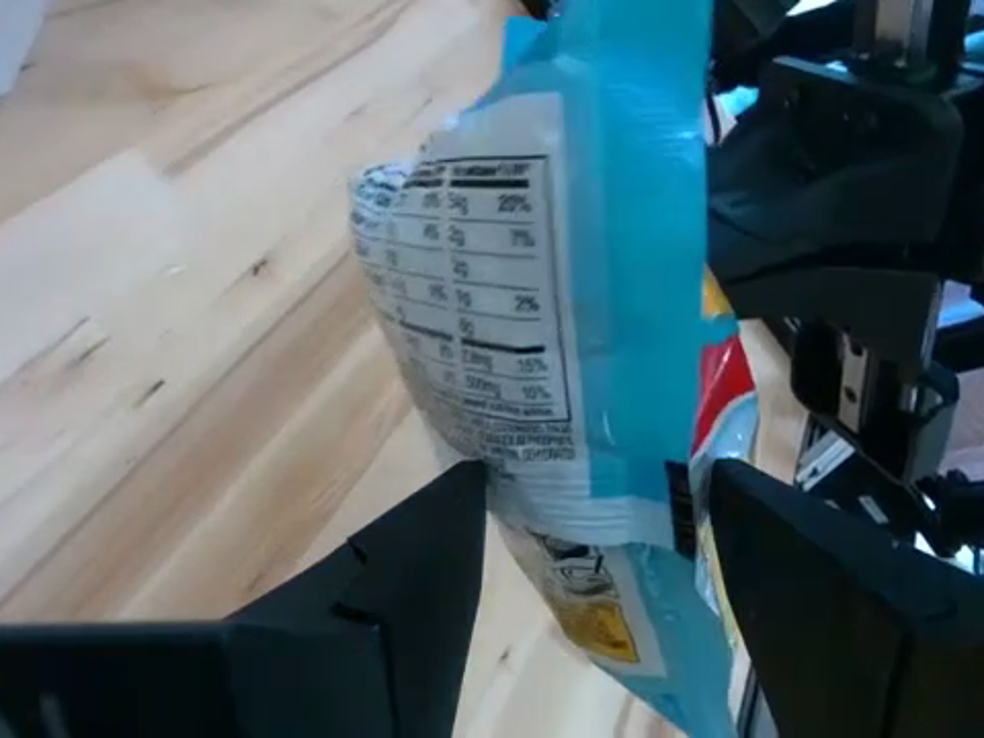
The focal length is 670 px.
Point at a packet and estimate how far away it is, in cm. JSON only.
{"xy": [560, 326], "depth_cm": 9.0}
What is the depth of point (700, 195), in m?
0.08
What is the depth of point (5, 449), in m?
0.24
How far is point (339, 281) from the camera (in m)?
0.34
